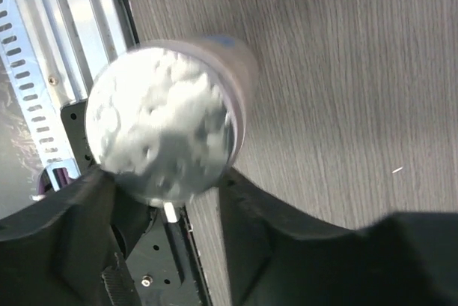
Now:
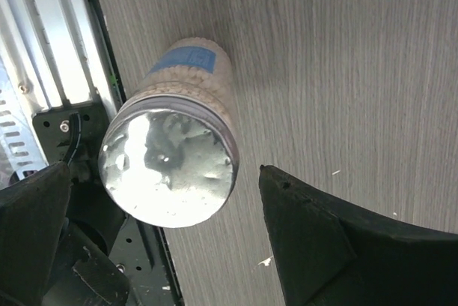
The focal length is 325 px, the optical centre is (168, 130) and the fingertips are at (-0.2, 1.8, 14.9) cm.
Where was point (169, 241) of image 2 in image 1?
[200, 251]
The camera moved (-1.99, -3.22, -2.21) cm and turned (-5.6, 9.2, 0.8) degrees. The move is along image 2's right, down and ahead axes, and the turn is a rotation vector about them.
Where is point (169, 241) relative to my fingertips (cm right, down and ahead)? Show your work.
Same point in image 1: (200, 251)
Lens distortion: small
Without the rotation = (200, 251) rotated by (5.6, -9.2, -0.8) degrees = (149, 216)
Shift in y = 216 − 241 = -25 px
Pixels from centre = 216 − 130 = 86 px
Depth = (focal length × move down − pixels from centre × move ahead) ÷ shift = (325 × (-3.22) − 86 × (-2.21)) ÷ (-25) = (-1046.5 − (-190.06)) ÷ (-25) = -856.44 ÷ (-25) = 34.3 cm
Right of the camera = (x − centre x) × depth ÷ focal length = (169 − 168) × 34.3 ÷ 325 = 0.1 cm
Down from the camera = (y − centre y) × depth ÷ focal length = (241 − 130) × 34.3 ÷ 325 = 11.7 cm
From the fingertips = (right, down, depth) − fingertips = (0.1, 11.7, 34.3) − (-0.2, 1.8, 14.9) = (0.3, 9.9, 19.4) cm
Between the fingers? no
